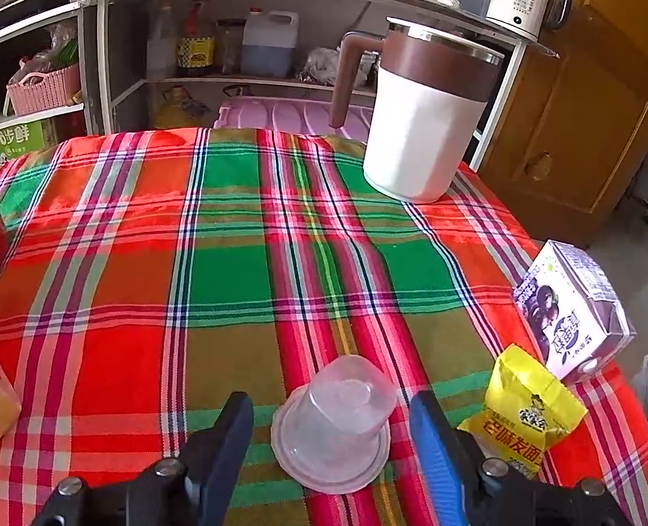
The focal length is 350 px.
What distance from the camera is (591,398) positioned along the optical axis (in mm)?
156

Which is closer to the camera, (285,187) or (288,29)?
(285,187)

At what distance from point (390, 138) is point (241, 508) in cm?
24.1

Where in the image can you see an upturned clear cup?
(334, 419)

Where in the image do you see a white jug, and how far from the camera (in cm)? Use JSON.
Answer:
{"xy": [420, 115], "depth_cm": 22.0}

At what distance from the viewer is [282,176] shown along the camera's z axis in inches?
10.30

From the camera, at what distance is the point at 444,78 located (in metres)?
0.201

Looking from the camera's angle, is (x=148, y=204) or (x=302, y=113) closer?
(x=148, y=204)

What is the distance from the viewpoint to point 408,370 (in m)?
0.154

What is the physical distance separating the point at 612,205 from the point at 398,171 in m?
1.558

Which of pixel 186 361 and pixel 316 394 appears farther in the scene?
pixel 186 361

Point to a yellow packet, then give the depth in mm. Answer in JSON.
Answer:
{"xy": [529, 411], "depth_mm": 113}

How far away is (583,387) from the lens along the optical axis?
162 mm

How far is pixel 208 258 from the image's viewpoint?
0.620ft

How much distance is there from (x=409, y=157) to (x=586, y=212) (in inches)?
57.17

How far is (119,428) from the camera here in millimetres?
111

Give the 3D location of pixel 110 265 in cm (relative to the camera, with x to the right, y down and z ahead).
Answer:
(-12.0, -0.2, 17.2)

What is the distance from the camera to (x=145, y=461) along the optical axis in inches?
4.10

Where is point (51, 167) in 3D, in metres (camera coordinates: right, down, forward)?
(-0.233, -0.091, 0.227)

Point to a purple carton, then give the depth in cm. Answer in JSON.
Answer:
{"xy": [570, 308], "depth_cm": 15.5}

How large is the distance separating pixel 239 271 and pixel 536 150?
122.1cm
